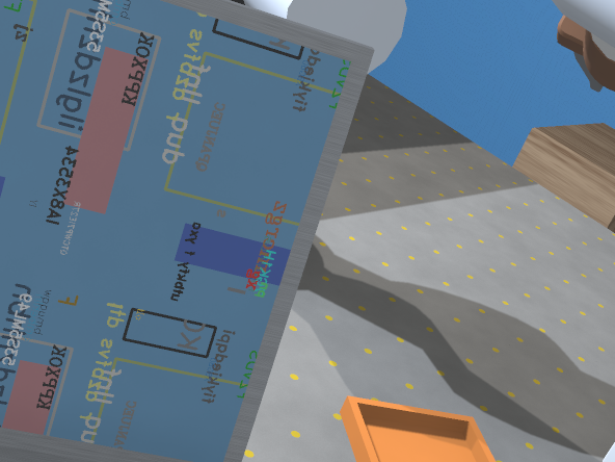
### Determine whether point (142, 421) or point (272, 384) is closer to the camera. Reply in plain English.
Going with point (142, 421).

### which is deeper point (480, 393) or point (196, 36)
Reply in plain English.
point (480, 393)

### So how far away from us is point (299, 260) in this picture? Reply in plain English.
44.4 centimetres or so.

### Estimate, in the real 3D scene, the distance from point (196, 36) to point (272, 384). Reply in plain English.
Roughly 24.0 centimetres in a straight line.

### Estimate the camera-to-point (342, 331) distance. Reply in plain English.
It's 65.2 centimetres away.

